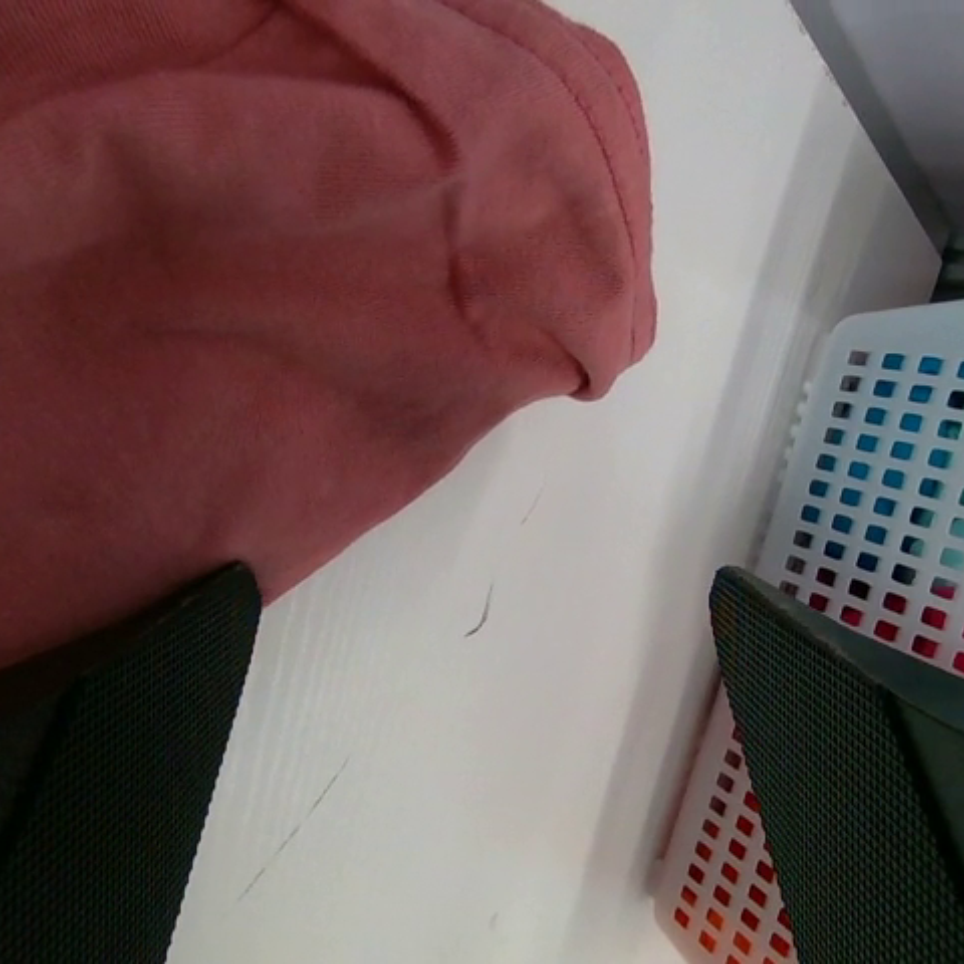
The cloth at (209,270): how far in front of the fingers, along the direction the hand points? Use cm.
~1.5 cm

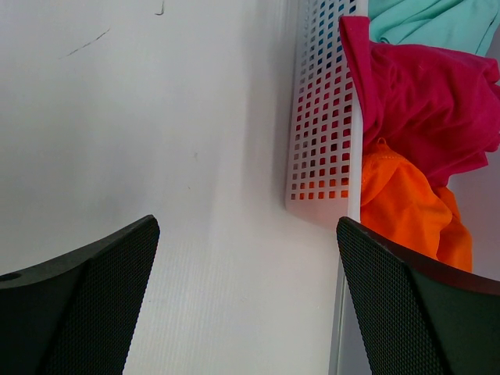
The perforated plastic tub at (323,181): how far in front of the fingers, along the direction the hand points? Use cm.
~9.8 cm

